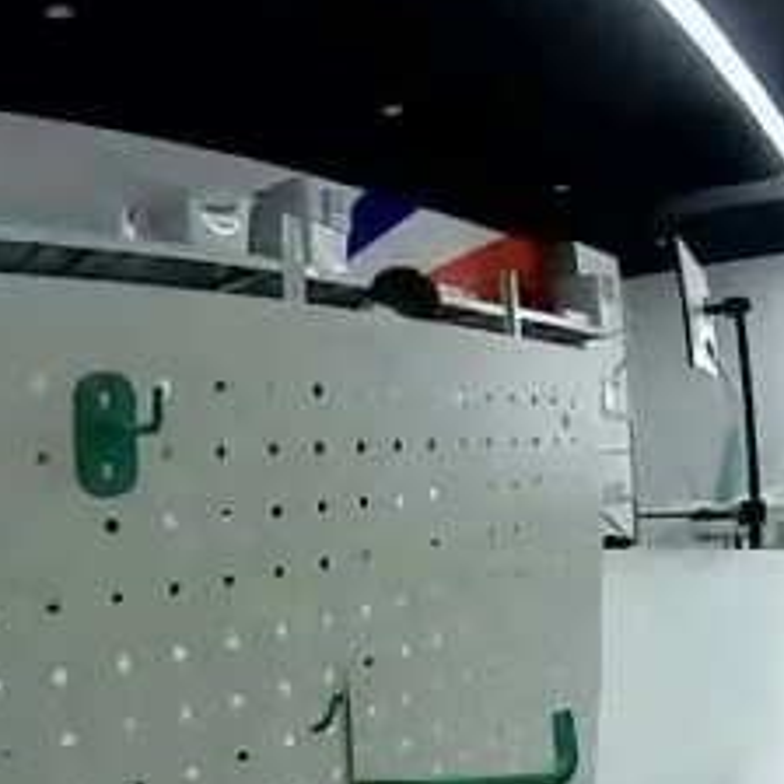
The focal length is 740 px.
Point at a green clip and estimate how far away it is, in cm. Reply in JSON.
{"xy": [103, 404], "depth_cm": 26.0}
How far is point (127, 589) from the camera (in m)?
0.27
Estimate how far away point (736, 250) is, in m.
4.73
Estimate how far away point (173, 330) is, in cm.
28.0
